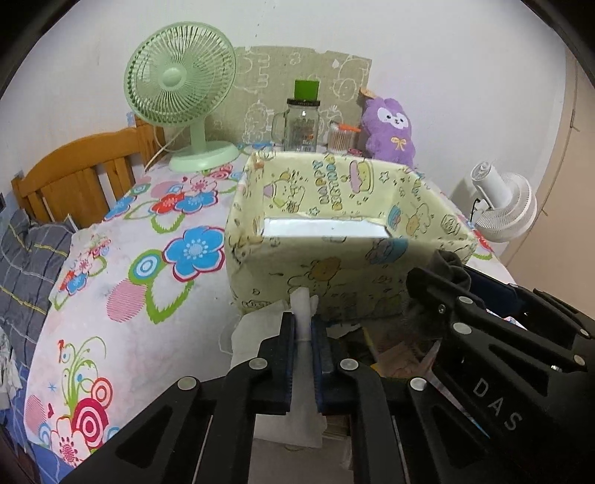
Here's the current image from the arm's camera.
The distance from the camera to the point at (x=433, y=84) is 0.440 m.
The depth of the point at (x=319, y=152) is 0.536 m.
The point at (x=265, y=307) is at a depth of 0.161 m.
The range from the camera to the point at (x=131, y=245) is 0.253 m.
